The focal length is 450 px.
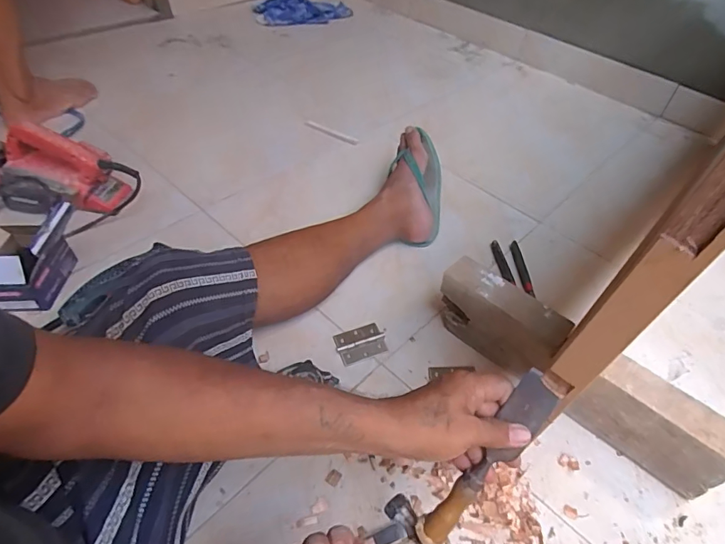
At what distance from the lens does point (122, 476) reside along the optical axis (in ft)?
1.483

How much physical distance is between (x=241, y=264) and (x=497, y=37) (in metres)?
1.337

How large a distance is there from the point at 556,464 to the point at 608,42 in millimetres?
1282

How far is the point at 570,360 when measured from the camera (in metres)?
0.374

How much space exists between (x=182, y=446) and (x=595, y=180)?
41.26 inches

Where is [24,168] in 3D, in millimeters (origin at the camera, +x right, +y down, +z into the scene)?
(-627, -193, 889)

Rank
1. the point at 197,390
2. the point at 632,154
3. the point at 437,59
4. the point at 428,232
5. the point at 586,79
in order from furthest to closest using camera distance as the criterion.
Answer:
the point at 437,59, the point at 586,79, the point at 632,154, the point at 428,232, the point at 197,390

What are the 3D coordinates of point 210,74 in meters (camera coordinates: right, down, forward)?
(-0.444, -0.579, 1.363)

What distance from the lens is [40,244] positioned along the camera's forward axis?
68.3 centimetres

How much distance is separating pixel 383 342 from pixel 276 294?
188 millimetres

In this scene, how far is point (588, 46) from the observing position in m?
1.358

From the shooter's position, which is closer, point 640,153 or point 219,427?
point 219,427

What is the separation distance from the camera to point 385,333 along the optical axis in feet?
2.439

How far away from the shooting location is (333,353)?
2.334 feet

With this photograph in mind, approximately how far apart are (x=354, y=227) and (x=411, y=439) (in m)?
0.455

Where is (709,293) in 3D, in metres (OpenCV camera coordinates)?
(0.658, 0.041, 0.811)

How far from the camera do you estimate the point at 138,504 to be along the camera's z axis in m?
0.444

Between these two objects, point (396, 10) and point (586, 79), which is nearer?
point (586, 79)

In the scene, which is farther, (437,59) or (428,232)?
(437,59)

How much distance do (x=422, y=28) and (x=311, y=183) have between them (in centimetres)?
97.4

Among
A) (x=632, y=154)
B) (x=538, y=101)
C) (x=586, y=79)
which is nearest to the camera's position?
(x=632, y=154)

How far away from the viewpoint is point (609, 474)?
1.957 ft

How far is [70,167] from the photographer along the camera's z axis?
2.911ft
